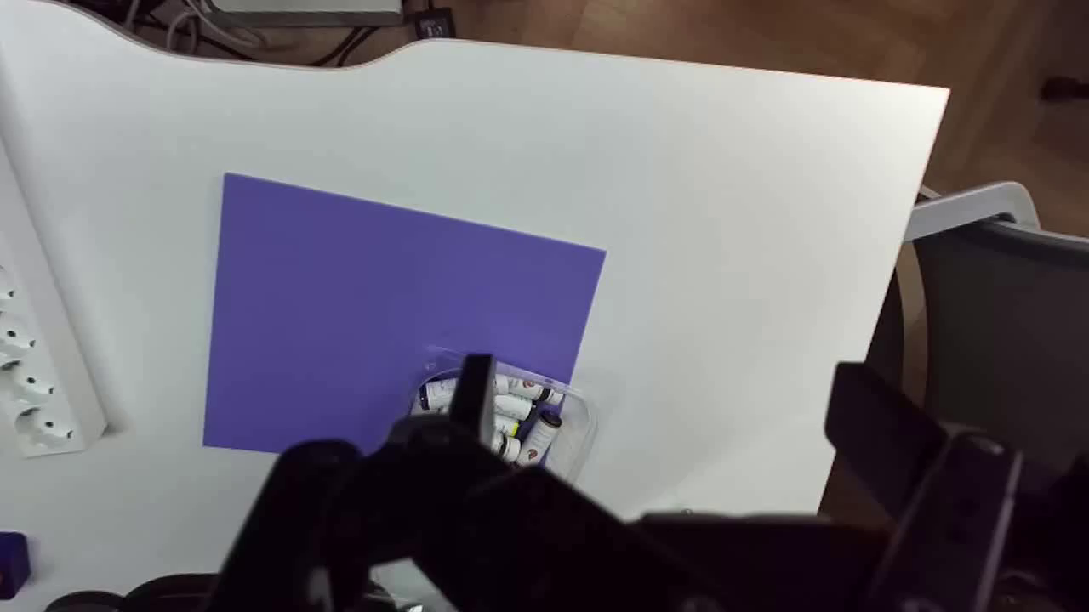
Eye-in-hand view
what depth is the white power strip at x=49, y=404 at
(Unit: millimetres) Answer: 504 mm
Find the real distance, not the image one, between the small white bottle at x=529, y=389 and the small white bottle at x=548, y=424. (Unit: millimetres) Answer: 45 mm
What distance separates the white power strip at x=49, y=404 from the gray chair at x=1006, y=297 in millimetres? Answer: 1048 mm
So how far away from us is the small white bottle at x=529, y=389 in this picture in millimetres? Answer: 591 mm
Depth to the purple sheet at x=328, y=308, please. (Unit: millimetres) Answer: 548 mm
